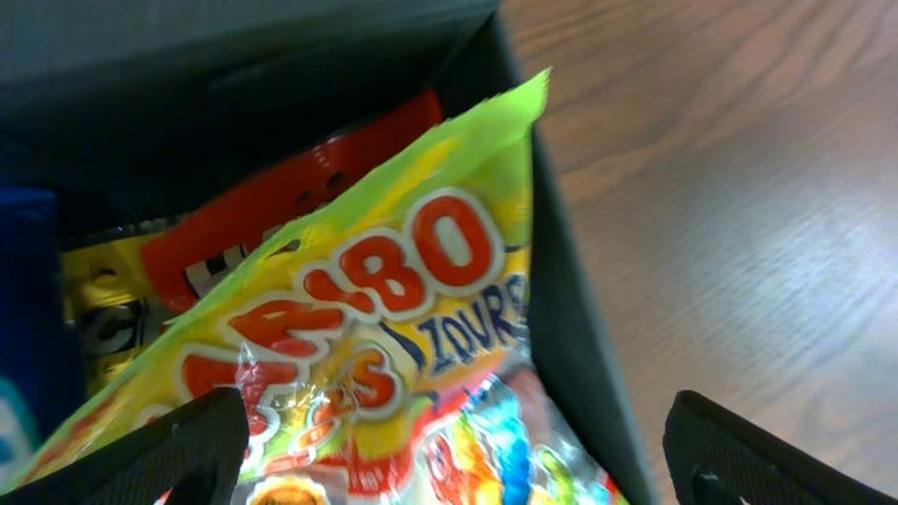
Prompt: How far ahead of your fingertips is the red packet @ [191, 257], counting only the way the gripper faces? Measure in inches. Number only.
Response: 1.6

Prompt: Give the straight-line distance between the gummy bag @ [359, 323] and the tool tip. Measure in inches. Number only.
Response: 1.2

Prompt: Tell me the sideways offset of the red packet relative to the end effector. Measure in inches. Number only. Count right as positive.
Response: -2.8

